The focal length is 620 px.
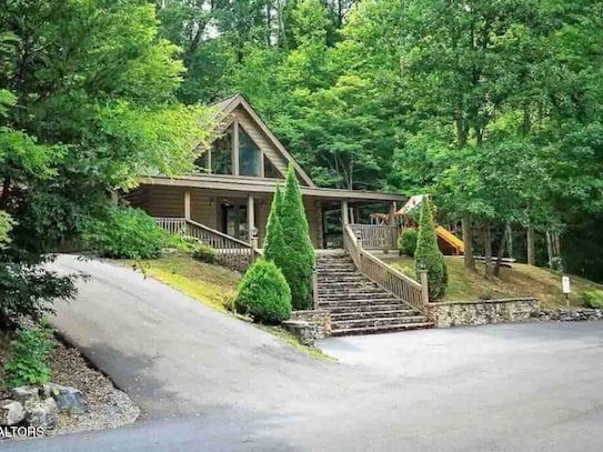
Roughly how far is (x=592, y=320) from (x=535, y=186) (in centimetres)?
460

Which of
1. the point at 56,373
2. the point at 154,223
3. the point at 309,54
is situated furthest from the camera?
the point at 309,54

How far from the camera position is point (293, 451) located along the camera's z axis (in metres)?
5.23

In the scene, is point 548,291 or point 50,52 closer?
point 50,52

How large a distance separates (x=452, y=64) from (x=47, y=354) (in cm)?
1817

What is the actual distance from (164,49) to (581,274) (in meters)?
23.3

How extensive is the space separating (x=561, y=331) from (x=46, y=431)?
13.2m

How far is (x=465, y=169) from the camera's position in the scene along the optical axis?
20.6 meters

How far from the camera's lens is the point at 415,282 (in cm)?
1739

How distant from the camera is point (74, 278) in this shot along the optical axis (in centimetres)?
903

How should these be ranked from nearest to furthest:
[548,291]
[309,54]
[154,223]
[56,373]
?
[56,373]
[154,223]
[548,291]
[309,54]

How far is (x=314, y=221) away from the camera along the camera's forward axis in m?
26.8

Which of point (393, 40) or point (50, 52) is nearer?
point (50, 52)

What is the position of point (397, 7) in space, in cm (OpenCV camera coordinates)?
(372, -852, 2415)

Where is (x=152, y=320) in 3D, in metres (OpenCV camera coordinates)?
(-2.63, 1.67, 10.96)

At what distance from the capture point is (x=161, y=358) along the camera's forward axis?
9.10 m

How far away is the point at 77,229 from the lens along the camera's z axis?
26.5ft

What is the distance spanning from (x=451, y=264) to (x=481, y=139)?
4.75 m

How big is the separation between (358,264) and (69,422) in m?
14.2

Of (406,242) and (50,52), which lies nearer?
(50,52)

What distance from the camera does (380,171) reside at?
32.5 meters

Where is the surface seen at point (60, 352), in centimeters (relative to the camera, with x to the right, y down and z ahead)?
(-333, 175, 856)

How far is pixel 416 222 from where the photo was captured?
2470cm
